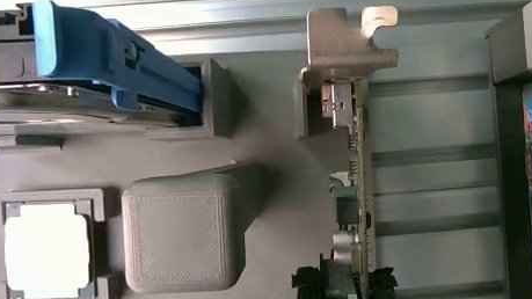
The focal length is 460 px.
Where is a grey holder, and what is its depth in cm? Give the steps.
Pixel: (187, 221)
Edge pixels: (191, 173), (191, 291)
Size in pixels = 291 - 173 = 118 px
Physical size ≈ 3.0 cm
Depth = focal length * physical size / size in pixels = 460 * 3.0 / 118 = 11.7 cm
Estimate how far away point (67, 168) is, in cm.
25.1
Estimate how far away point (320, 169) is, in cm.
25.5
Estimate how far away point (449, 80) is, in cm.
26.0
